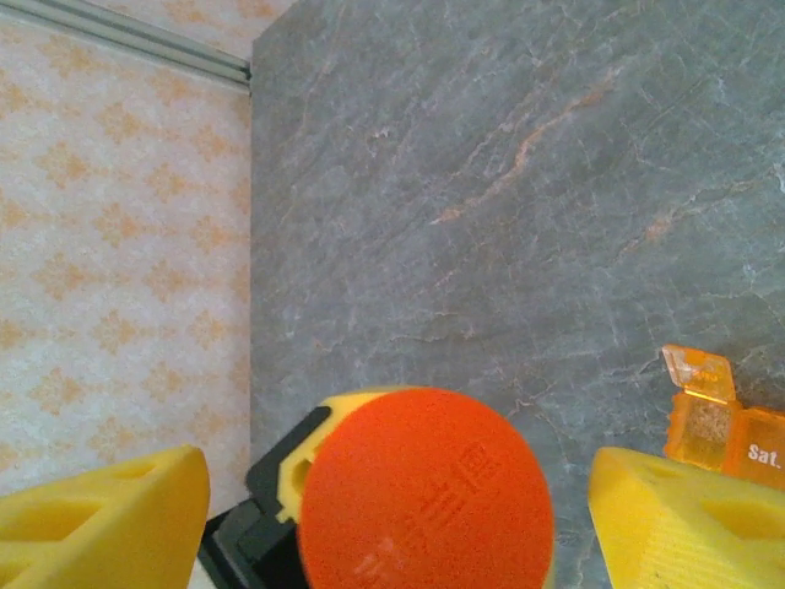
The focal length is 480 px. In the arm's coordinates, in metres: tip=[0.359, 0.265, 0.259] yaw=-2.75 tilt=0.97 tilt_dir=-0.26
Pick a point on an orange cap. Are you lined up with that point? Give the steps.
Orange cap: pixel (423, 497)
Spot straight below the gripper: (412, 467)
Offset right in the picture ~ 0.003 m
Offset up in the picture ~ -0.006 m
Picture right, in the arm's axes = (cos(yaw), sin(yaw)) = (cos(-2.75), sin(-2.75)) = (-0.924, -0.382)
Picture up, in the arm's axes = (-sin(yaw), cos(yaw)) = (0.382, -0.924)
Move = offset right * picture right + offset up * picture up = 0.003 * (-0.924, -0.382) + (-0.006) * (0.382, -0.924) = (-0.005, 0.004) m
Target = tip + move = (0.359, 0.265) + (-0.005, 0.004) = (0.354, 0.269) m
Distance to move = sqrt((-0.005)**2 + 0.004**2) = 0.006 m
Lined up (within 0.02 m)? 0.006 < 0.02, so yes
